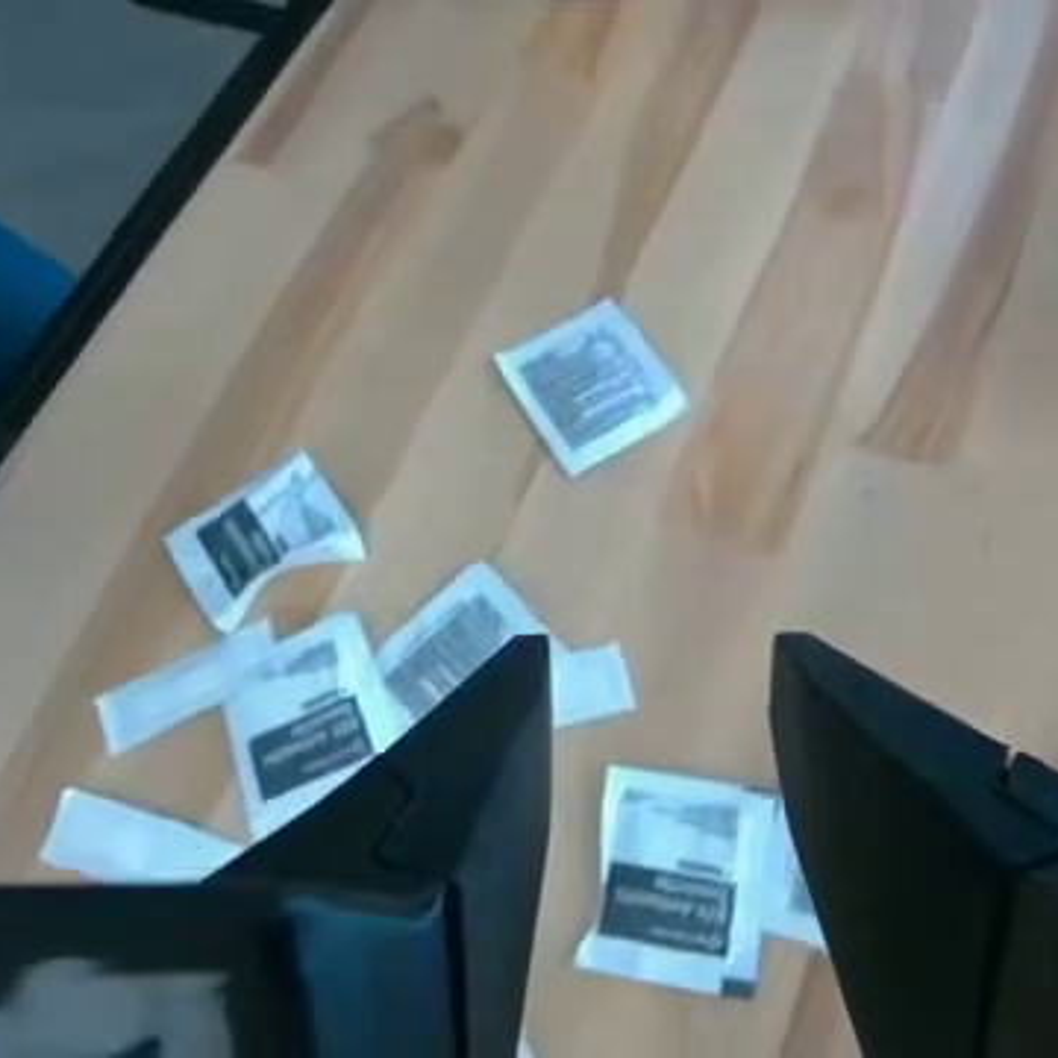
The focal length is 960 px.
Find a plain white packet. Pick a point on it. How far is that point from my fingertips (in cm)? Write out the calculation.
Where the fingertips would meet: pixel (685, 685), depth ≈ 10.9 cm
Plain white packet: pixel (274, 530), depth ≈ 32.4 cm
Ahead = object depth - fingertip depth = 32.4 - 10.9 = 21.5 cm
Right of the fingertips ≈ -11.8 cm
Down from the fingertips ≈ -1.6 cm
Distance = sqrt(ahead^2 + right^2 + down^2) = sqrt(21.5^2 + (-11.8)^2 + (-1.6)^2) = 24.6 cm
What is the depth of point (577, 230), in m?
0.369
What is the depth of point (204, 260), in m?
0.378
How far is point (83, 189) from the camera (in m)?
1.545
